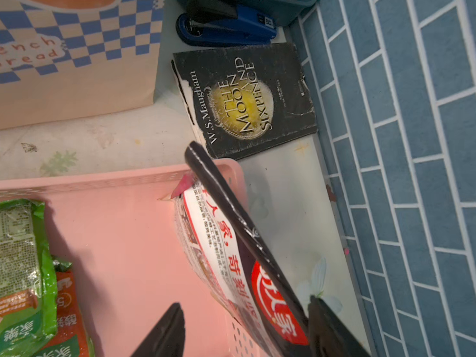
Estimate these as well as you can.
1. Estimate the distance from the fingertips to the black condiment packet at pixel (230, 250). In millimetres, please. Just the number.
28
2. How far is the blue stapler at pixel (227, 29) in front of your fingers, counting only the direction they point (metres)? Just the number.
0.317
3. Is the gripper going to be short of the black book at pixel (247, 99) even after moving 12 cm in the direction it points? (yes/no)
yes
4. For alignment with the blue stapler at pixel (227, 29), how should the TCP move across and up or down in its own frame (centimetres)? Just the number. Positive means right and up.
(-2.3, 13.8)
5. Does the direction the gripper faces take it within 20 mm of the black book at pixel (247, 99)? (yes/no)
no
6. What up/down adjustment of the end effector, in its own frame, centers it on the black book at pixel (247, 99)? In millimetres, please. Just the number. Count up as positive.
48
